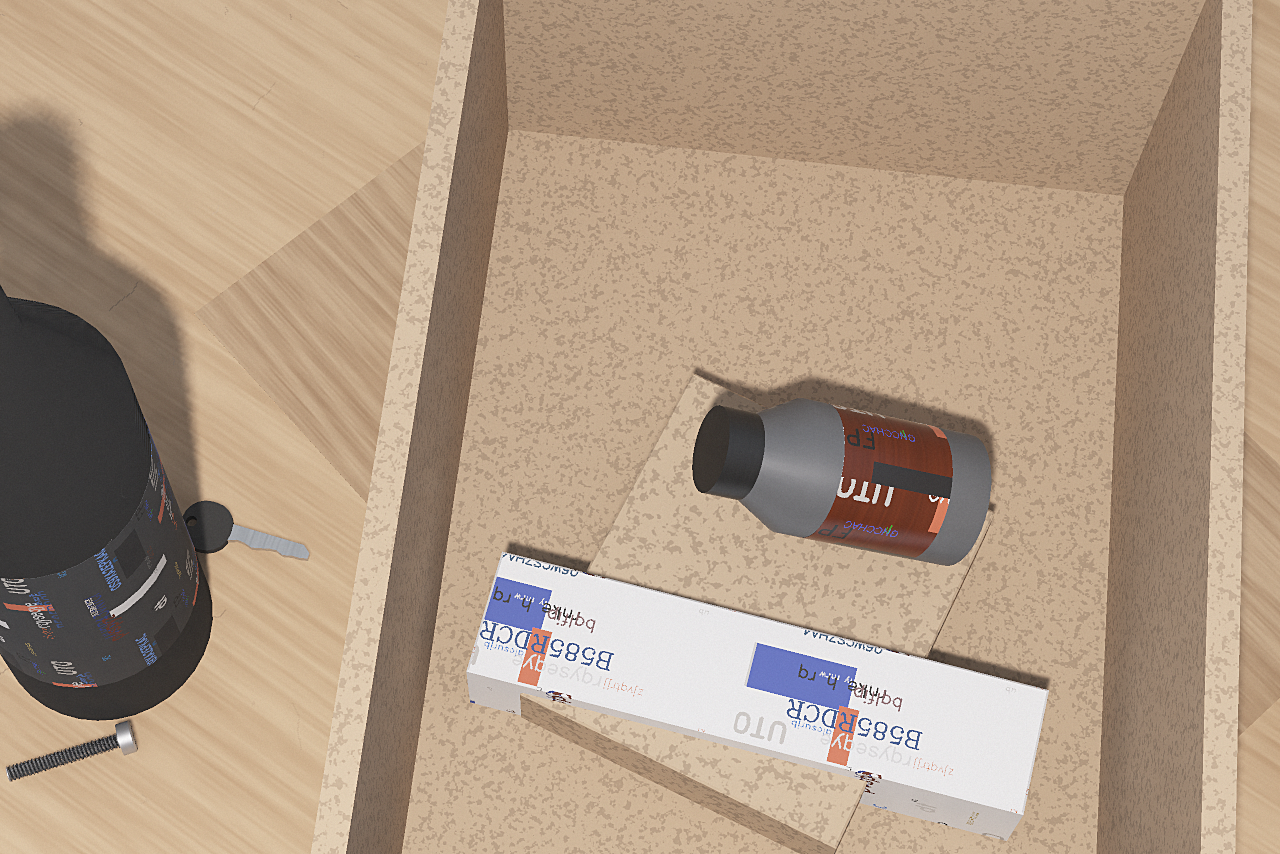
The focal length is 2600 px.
Query: how far away is the bolt located at <77, 753> from the camera in this shot
Answer in centimetres. A rough figure will do.
Result: 91 centimetres
Query: What distance separates the spot at <1051, 693> from the camera in centimetres? A rough figure will do.
Result: 93 centimetres
Query: Could you check which is nearer to the camera, the spot at <329, 774> or the key located at <225, 531>?
Result: the spot at <329, 774>
